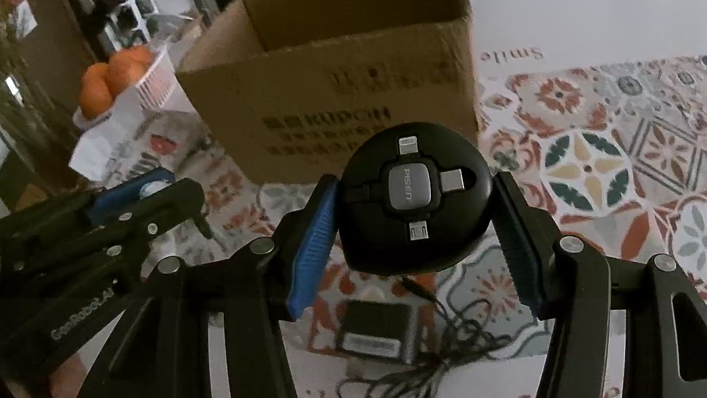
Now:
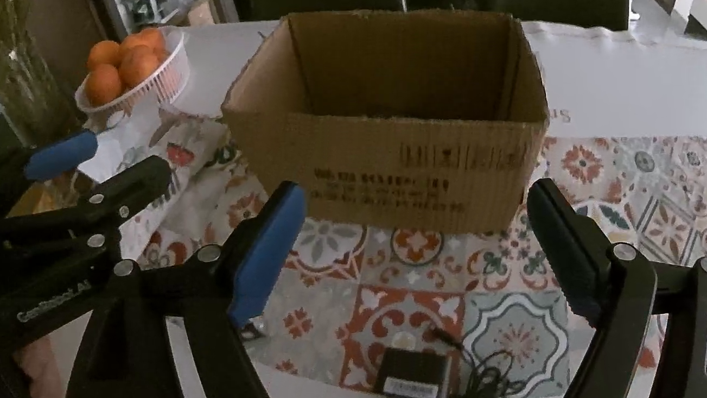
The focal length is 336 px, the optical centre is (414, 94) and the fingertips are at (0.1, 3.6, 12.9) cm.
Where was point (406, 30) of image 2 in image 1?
out of view
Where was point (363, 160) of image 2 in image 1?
[301, 99]
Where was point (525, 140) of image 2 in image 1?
[449, 44]
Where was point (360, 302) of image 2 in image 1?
[328, 259]
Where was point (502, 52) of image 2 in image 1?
out of view
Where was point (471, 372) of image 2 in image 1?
[445, 327]
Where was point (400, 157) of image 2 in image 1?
[331, 87]
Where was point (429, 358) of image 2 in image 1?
[392, 310]
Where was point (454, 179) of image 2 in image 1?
[393, 104]
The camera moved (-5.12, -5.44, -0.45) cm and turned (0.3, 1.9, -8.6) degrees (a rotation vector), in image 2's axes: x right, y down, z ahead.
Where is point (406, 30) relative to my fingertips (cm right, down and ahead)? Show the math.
Same point in image 1: out of view, so can't triangulate
Estimated depth: about 31.7 cm
Right of the camera = (x - centre x) * depth / focal length = (406 - 414) * 31.7 / 336 = -0.8 cm
Down from the camera = (y - centre y) * depth / focal length = (30 - 94) * 31.7 / 336 = -6.0 cm
Offset = (right, down, depth) - fingertips = (-0.8, -6.0, 31.7) - (0.1, 3.6, 12.9) = (-0.9, -9.6, 18.8) cm
Between the fingers? no
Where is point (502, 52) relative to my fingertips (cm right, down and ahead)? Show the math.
Same point in image 1: out of view, so can't triangulate
Estimated depth: about 32.1 cm
Right of the camera: about 8.7 cm
Down from the camera: about -4.1 cm
Offset = (right, down, depth) - fingertips = (8.7, -4.1, 32.1) - (0.1, 3.6, 12.9) = (8.6, -7.7, 19.2) cm
Between the fingers? no
